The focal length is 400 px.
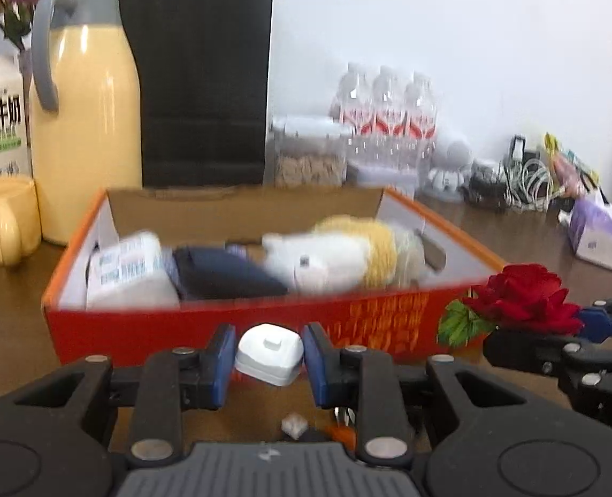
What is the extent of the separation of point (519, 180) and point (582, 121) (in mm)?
329

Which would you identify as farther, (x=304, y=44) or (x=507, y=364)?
(x=304, y=44)

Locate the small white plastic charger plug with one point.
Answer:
(269, 354)

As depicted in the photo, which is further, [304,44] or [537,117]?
[537,117]

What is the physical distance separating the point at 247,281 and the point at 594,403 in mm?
210

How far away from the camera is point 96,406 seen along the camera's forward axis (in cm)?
7.3

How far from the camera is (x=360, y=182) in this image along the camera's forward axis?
0.611 m

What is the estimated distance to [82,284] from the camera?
256 millimetres

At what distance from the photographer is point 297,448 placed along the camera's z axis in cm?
6.1

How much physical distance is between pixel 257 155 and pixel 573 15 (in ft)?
2.819

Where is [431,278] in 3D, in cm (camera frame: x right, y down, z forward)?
(12.5, 3.1, 38.5)

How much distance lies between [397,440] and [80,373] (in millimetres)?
73

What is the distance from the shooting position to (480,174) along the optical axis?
735mm

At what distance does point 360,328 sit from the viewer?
0.838 feet

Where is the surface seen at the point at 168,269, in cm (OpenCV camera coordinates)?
(-9.7, 1.5, 27.3)

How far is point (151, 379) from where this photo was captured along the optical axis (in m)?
0.083

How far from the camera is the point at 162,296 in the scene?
0.254 meters

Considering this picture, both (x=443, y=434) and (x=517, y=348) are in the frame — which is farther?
(x=517, y=348)

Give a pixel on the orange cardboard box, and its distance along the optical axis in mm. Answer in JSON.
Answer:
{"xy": [145, 341], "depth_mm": 212}
